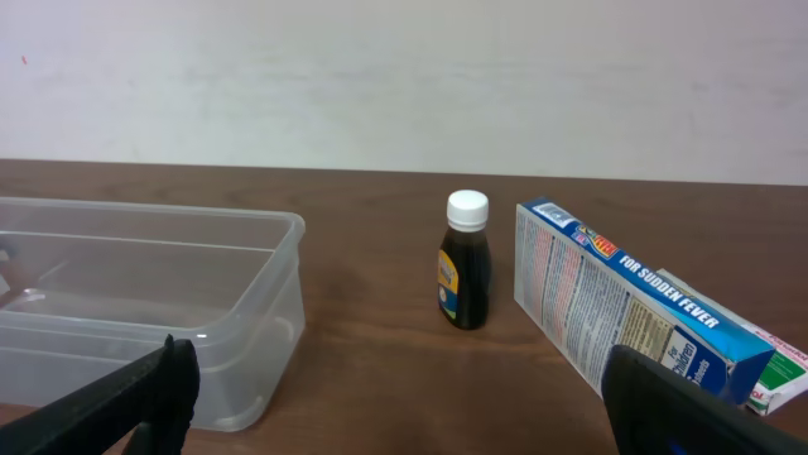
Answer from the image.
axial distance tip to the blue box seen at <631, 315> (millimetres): 115
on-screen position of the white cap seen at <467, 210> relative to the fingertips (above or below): above
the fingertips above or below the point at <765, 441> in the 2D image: above
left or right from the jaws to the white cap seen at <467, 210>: right
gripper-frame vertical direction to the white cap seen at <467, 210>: down
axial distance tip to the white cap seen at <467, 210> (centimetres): 20
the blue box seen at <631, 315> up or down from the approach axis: down
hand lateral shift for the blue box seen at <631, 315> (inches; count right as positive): 5
